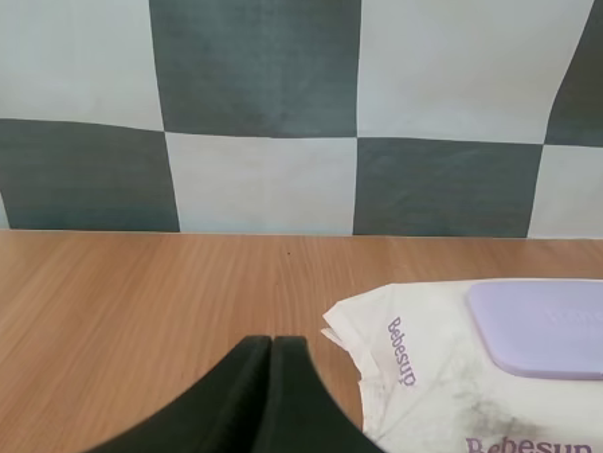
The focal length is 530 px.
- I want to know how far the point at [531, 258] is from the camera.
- 423 millimetres
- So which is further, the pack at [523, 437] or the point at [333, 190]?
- The point at [333, 190]
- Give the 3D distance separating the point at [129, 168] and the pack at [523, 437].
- 356 millimetres
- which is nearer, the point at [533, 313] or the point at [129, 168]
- The point at [533, 313]
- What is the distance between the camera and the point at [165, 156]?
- 431 millimetres
